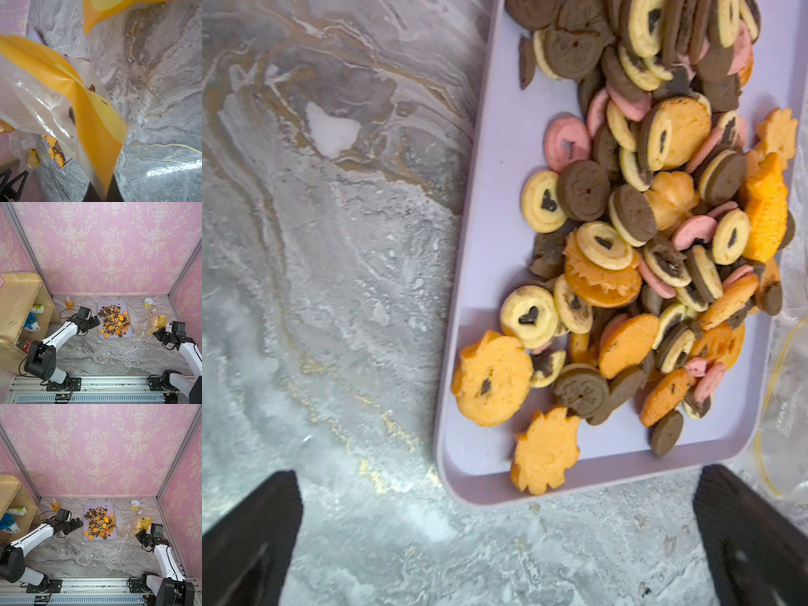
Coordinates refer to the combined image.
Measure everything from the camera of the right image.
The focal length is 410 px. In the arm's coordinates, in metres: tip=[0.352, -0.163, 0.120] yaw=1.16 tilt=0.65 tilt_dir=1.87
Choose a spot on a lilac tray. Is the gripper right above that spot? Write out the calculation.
Lilac tray: at (490, 249)
Spot straight below the gripper: (384, 359)
Gap right in the picture ≈ 0.052 m
Gap up in the picture ≈ 0.046 m
Picture right, in the arm's axes = (cos(yaw), sin(yaw)) = (cos(1.16), sin(1.16)) = (0.399, 0.917)
Picture up, in the arm's axes = (-sin(yaw), cos(yaw)) = (-0.917, 0.399)
Move = gap right × picture right + gap up × picture up = 0.052 × (0.399, 0.917) + 0.046 × (-0.917, 0.399) = (-0.021, 0.066) m
Goal = tip + move = (0.352, -0.163) + (-0.021, 0.066) = (0.331, -0.097) m
Distance to move = √((-0.021)² + 0.066²) = 0.069 m
Lined up (within 0.02 m)? 0.069 ≥ 0.02, so no
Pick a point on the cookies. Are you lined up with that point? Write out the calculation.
Cookies: at (635, 180)
Spot straight below the gripper: (384, 359)
Gap right in the picture ≈ 0.134 m
Gap up in the picture ≈ 0.080 m
Picture right, in the arm's axes = (cos(yaw), sin(yaw)) = (cos(1.16), sin(1.16)) = (0.399, 0.917)
Picture up, in the arm's axes = (-sin(yaw), cos(yaw)) = (-0.917, 0.399)
Move = gap right × picture right + gap up × picture up = 0.134 × (0.399, 0.917) + 0.080 × (-0.917, 0.399) = (-0.020, 0.155) m
Goal = tip + move = (0.352, -0.163) + (-0.020, 0.155) = (0.332, -0.008) m
Distance to move = √((-0.020)² + 0.155²) = 0.156 m
Lined up (within 0.02 m)? 0.156 ≥ 0.02, so no
